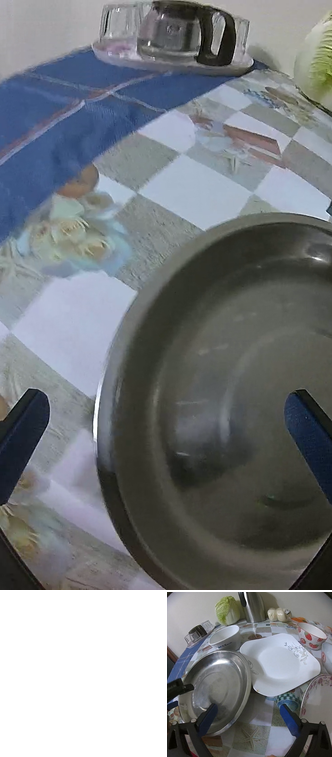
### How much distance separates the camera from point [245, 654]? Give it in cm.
19.2

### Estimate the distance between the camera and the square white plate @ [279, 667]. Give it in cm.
17.2

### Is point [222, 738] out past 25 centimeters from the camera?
No.

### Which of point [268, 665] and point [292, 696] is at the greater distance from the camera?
point [268, 665]

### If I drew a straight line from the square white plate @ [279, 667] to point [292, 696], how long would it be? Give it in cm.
7.4

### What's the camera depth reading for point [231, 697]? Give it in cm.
16.1

